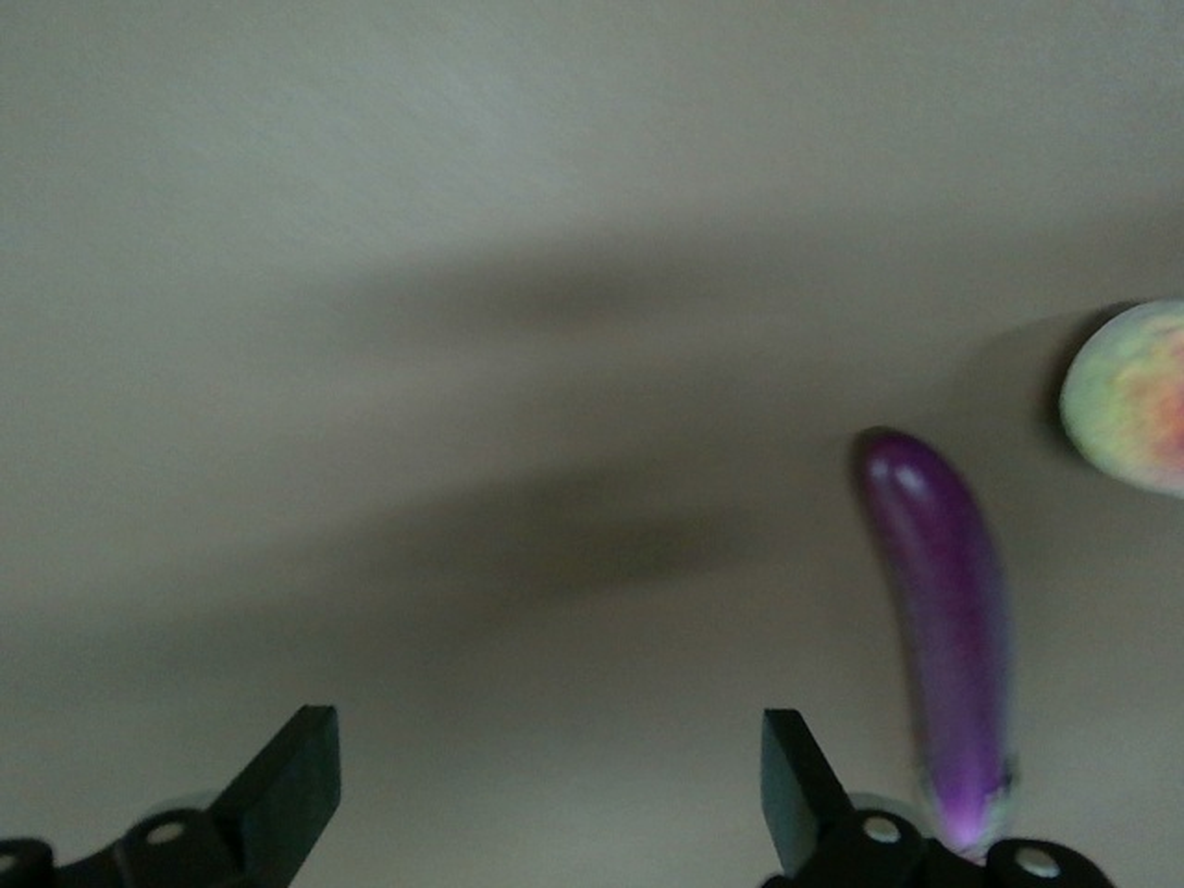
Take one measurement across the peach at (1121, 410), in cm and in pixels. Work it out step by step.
Physical size: about 6.3 cm
Opposite edges: (1121, 313), (1121, 480)
Apparent size = 480 - 313 = 167 px
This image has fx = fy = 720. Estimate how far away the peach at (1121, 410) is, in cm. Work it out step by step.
Distance = focal length * physical size / apparent size = 720 * 6.3 / 167 = 27.2 cm
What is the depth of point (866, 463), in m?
0.28
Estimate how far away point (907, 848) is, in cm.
10.0
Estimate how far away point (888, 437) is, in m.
0.28
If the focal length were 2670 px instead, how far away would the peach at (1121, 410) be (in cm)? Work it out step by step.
Distance = focal length * physical size / apparent size = 2670 * 6.3 / 167 = 100.7 cm
